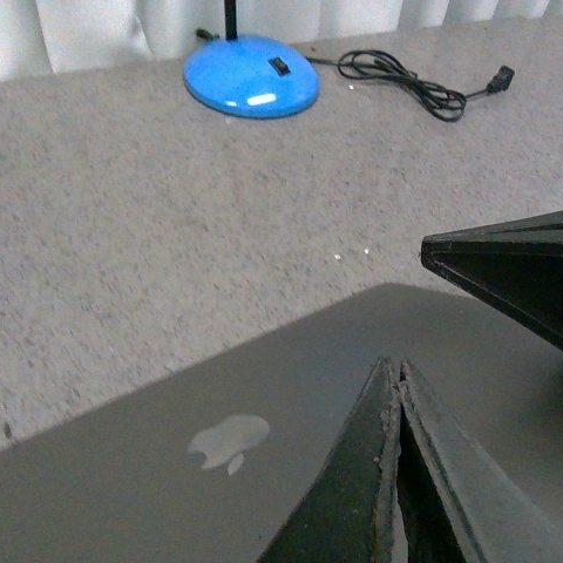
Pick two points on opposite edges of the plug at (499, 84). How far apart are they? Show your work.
Physical size ≈ 4.0 cm
Endpoints: (492, 93), (511, 69)
Size in pixels = √((511 − 492)² + (93 − 69)²) = 31 px
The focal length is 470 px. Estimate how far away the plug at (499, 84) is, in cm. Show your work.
Distance = focal length × physical size ÷ size in pixels = 470 × 4.0 ÷ 31 = 60.6 cm
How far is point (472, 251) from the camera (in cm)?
15.3
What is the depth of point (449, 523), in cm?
6.2
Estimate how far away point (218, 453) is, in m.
0.25
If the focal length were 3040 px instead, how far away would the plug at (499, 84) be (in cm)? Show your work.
Distance = focal length × physical size ÷ size in pixels = 3040 × 4.0 ÷ 31 = 392.3 cm
